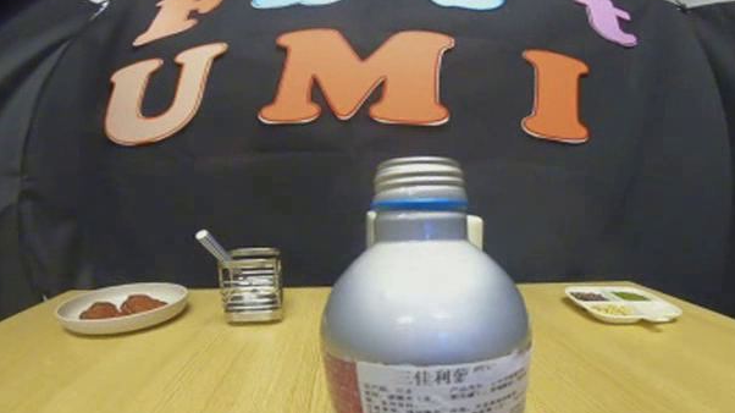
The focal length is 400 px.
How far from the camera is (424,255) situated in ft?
0.350

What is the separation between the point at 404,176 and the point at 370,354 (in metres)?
0.058

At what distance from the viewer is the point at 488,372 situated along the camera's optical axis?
0.297 feet

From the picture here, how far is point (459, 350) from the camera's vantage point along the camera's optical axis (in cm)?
9.0

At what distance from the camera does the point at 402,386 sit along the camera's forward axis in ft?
0.298

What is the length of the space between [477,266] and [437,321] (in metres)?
0.023

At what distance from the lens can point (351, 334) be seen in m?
0.100

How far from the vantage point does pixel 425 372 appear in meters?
0.090

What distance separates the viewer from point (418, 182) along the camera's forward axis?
0.371 ft

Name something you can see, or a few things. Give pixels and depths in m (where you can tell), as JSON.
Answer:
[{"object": "small tray", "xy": [624, 302]}, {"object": "wire holder", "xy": [252, 285]}, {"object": "plate", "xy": [120, 308]}, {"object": "worktop", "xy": [117, 405]}, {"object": "bottle", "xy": [425, 381], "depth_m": 0.089}]

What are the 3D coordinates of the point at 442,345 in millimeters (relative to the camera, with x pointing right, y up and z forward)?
(18, -38, 90)

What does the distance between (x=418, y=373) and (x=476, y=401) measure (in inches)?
0.76

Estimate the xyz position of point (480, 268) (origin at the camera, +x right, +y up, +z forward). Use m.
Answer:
(0.031, -0.019, 0.107)

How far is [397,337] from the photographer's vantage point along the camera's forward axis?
93 mm

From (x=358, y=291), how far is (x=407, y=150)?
2.041 ft
